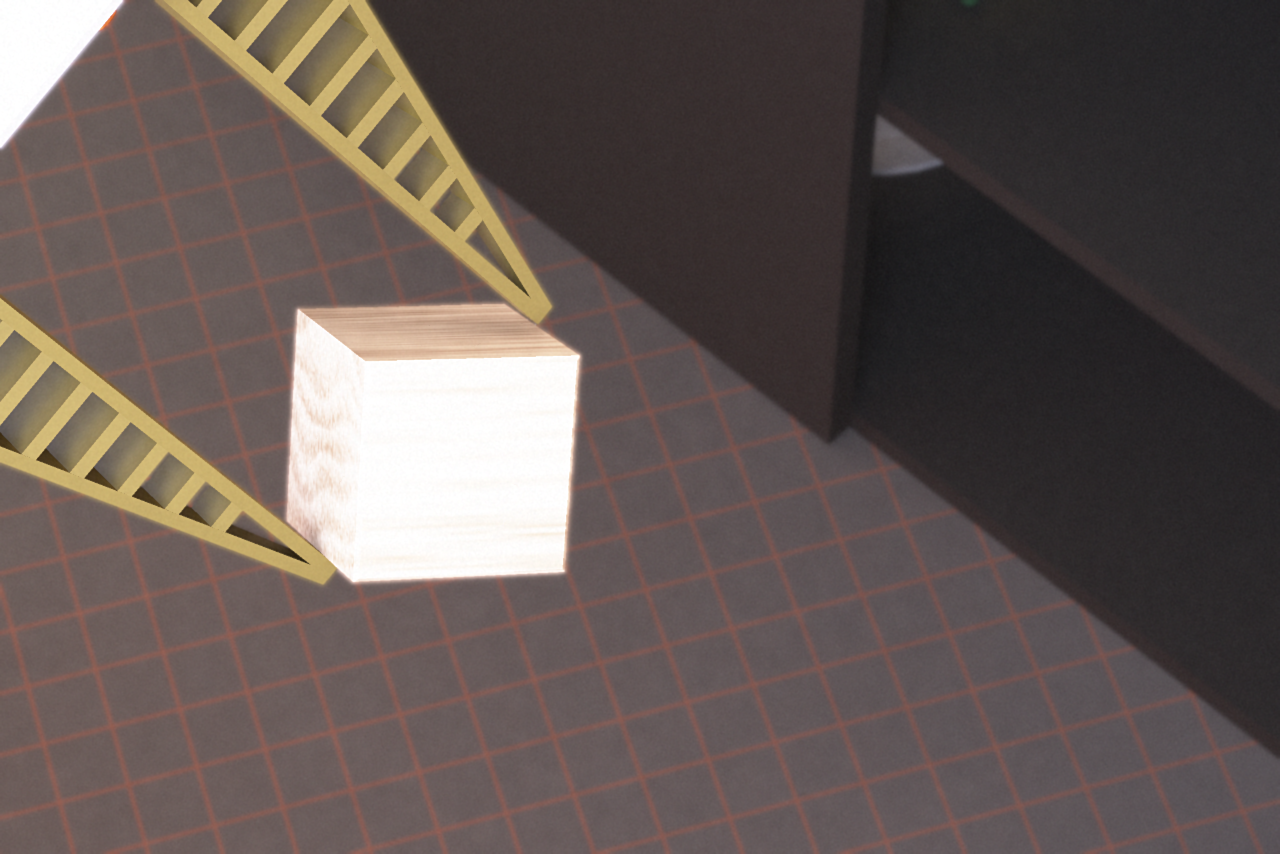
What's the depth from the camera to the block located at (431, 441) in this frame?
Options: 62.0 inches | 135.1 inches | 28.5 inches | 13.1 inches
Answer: 28.5 inches
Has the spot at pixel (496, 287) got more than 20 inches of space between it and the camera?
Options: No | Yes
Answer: Yes
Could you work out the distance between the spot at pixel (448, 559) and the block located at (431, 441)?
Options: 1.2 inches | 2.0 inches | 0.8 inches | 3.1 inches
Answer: 0.8 inches
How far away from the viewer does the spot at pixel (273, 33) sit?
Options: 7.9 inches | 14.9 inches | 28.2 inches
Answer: 28.2 inches
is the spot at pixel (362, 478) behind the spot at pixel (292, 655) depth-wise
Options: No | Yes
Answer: No
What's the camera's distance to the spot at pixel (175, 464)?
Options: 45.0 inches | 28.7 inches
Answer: 28.7 inches
